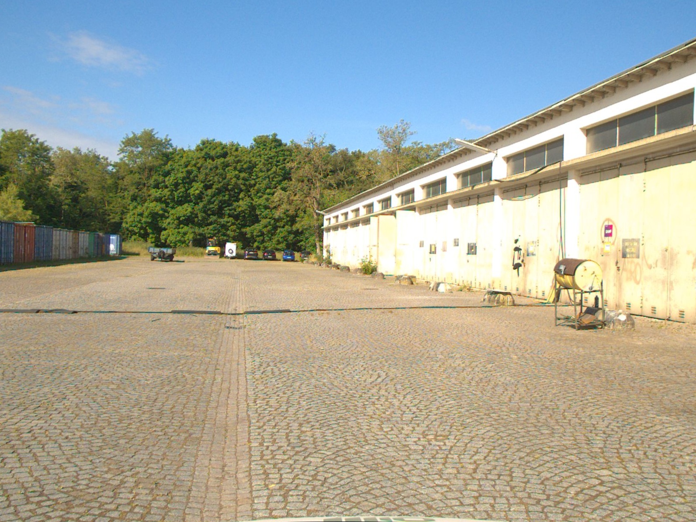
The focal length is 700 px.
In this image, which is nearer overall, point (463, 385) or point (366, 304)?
point (463, 385)

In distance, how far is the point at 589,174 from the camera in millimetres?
19615

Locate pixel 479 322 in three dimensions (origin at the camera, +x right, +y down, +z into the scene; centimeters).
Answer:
(287, 127, 1532)

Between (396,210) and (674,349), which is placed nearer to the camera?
(674,349)

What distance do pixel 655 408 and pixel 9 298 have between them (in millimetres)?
18471

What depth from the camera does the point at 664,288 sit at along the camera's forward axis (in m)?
16.1

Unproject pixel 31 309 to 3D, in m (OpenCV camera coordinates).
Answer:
(-7.63, 1.11, 16.89)

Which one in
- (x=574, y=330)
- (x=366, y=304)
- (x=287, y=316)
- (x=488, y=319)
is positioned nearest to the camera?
(x=574, y=330)

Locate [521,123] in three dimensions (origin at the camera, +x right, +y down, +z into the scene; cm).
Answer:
(572, -430, 2313)

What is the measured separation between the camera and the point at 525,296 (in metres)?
23.9

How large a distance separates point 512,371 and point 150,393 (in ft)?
14.8

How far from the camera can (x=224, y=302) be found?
20.9 m

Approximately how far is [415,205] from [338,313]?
2161cm

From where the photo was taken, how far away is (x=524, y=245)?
2405 centimetres

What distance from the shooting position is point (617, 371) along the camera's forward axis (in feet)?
30.1

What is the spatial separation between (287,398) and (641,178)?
12.8 metres

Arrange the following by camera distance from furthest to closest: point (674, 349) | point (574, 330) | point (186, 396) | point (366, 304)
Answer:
point (366, 304) > point (574, 330) > point (674, 349) > point (186, 396)

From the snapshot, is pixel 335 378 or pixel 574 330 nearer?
pixel 335 378

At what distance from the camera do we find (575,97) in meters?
19.5

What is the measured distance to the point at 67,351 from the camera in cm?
1017

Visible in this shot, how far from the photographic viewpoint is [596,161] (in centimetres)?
1895

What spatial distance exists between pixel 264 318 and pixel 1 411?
1019 cm

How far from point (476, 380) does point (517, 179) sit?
54.5 ft
